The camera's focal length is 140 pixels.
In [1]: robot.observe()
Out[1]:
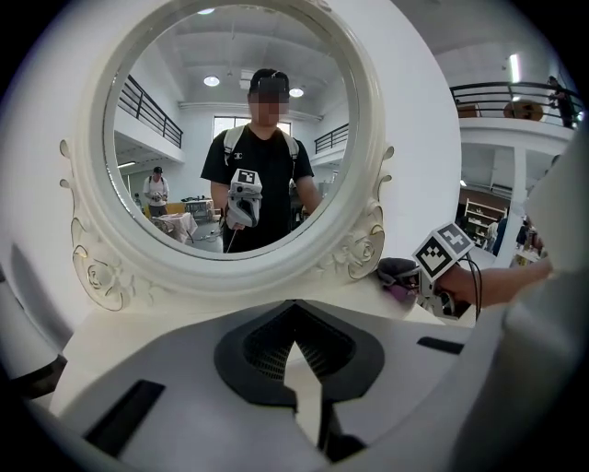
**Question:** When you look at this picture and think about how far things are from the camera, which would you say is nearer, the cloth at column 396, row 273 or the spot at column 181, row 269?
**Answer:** The spot at column 181, row 269

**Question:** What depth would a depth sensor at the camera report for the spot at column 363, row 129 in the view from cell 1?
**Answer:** 8.4 in

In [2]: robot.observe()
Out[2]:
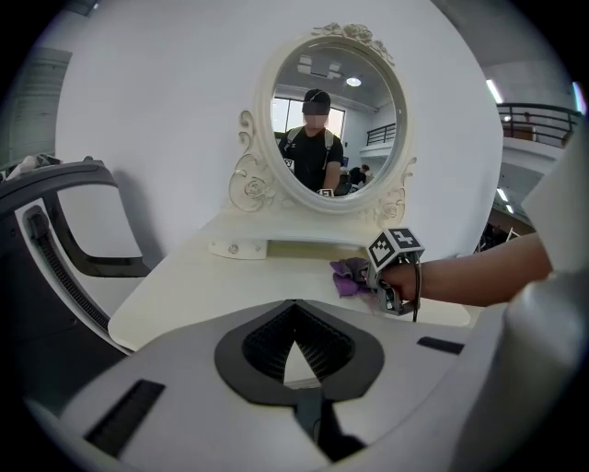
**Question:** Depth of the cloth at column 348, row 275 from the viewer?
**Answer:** 14.3 in

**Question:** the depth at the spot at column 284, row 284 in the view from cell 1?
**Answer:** 9.5 in

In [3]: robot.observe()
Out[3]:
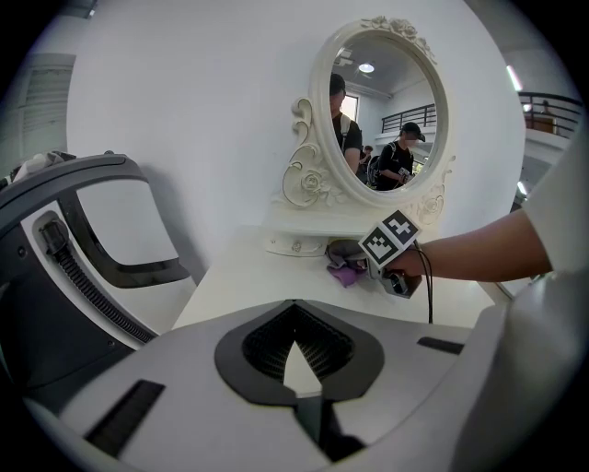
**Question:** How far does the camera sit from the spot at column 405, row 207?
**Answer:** 17.0 in

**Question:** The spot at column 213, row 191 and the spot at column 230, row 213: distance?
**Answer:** 3.8 in

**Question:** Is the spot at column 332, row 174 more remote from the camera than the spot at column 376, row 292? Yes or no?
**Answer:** Yes

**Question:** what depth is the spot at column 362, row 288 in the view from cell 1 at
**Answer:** 11.8 in

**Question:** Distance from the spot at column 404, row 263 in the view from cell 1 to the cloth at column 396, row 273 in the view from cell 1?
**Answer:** 1.2 in

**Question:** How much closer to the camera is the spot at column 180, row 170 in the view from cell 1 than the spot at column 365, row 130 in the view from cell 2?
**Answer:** 33.7 in

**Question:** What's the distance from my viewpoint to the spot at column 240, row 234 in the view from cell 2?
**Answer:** 13.2 in

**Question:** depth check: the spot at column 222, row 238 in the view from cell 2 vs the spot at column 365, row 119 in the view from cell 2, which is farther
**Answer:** The spot at column 365, row 119 in the view from cell 2

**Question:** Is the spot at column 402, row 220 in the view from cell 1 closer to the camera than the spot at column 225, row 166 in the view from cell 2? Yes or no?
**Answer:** Yes

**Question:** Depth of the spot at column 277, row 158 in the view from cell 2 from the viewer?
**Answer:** 14.5 in

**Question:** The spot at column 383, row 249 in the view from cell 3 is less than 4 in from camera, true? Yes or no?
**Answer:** No

